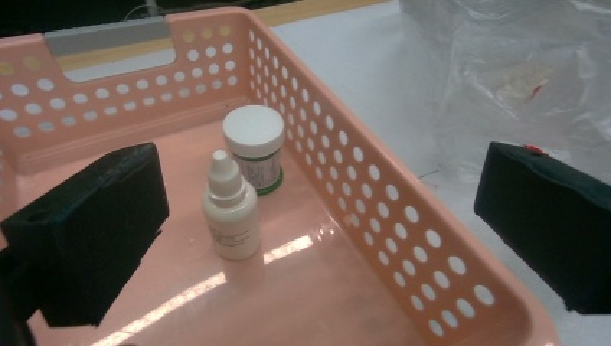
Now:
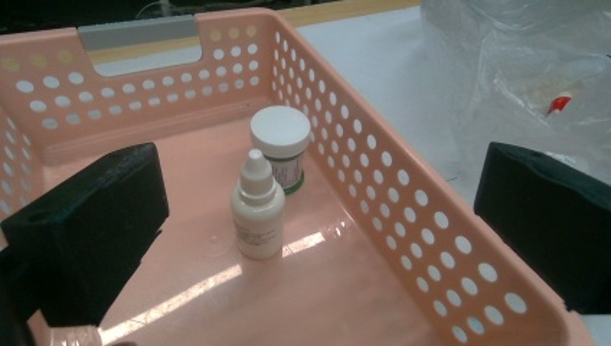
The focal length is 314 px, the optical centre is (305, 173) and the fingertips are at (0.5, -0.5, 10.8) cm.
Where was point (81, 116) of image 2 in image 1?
[54, 123]
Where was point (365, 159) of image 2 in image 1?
[338, 155]
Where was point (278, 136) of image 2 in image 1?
[251, 135]
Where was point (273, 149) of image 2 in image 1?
[246, 149]
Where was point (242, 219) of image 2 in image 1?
[214, 221]
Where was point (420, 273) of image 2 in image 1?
[396, 268]
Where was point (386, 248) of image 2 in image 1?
[364, 245]
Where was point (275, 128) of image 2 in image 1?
[248, 128]
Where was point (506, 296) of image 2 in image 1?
[475, 288]
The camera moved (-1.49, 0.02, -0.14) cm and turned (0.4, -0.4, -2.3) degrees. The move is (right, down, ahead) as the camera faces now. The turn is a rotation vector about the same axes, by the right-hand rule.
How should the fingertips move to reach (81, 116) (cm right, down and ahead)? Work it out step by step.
Match in image 1: (54, 123)
Lens distortion: small
Without the rotation = (54, 123) rotated by (-0.4, 0.4, 2.3) degrees = (60, 116)
Shift in x = 60 - 81 = -21 px
Pixels from centre = 60 - 305 = -245 px
Depth = (focal length × move right - pixels from centre × move ahead) / shift = (314 × (-1.49) - (-245) × (-0.14)) / (-21) = (-467.86 - 34.3) / (-21) = -502.16 / (-21) = 23.9 cm
Right of the camera ≈ -17.3 cm
Down from the camera ≈ -4.4 cm
From the fingertips = (right, down, depth) - fingertips = (-17.3, -4.4, 23.9) - (0.5, -0.5, 10.8) = (-17.8, -3.9, 13.1) cm
Between the fingers? no
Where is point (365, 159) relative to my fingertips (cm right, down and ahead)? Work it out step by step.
Match in image 1: (338, 155)
Lens distortion: small
Without the rotation = (338, 155) rotated by (-0.4, 0.4, 2.3) degrees = (341, 159)
Shift in x = 341 - 365 = -24 px
Pixels from centre = 341 - 305 = 36 px
Depth = (focal length × move right - pixels from centre × move ahead) / shift = (314 × (-1.49) - 36 × (-0.14)) / (-24) = (-467.86 - (-5.04)) / (-24) = -462.82 / (-24) = 19.3 cm
Right of the camera = (x - centre x) × depth / focal length = (365 - 305) × 19.3 / 314 = 3.7 cm
Down from the camera = (y - centre y) × depth / focal length = (159 - 173) × 19.3 / 314 = -0.9 cm
From the fingertips = (right, down, depth) - fingertips = (3.7, -0.9, 19.3) - (0.5, -0.5, 10.8) = (3.2, -0.4, 8.5) cm
Between the fingers? no
